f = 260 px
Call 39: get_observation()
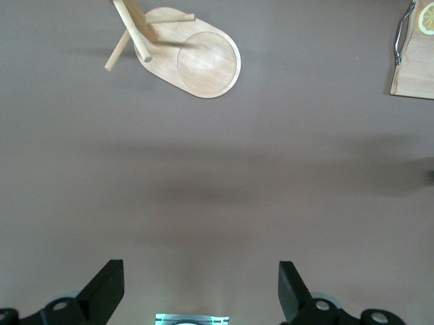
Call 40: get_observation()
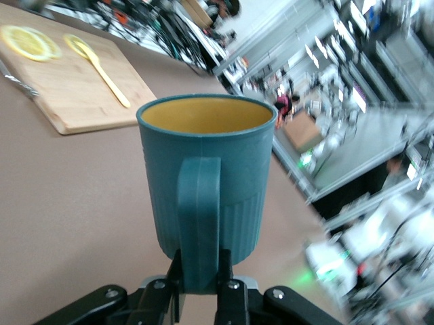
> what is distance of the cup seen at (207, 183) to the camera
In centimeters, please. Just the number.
11.0
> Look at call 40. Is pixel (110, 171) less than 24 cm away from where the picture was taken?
no
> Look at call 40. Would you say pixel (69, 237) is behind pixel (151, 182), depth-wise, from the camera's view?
yes
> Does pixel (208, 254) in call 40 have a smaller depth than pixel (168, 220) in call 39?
yes
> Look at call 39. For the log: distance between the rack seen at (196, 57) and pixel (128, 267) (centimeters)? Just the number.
52.2
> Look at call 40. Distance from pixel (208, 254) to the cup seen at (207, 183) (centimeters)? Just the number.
3.5
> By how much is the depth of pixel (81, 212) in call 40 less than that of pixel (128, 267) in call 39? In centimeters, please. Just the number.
32.9
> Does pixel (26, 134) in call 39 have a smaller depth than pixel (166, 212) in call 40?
no
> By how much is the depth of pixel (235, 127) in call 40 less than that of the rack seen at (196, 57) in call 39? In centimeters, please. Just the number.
34.1
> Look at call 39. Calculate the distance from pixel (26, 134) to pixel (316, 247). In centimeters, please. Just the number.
71.9
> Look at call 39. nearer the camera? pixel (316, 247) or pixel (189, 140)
pixel (189, 140)
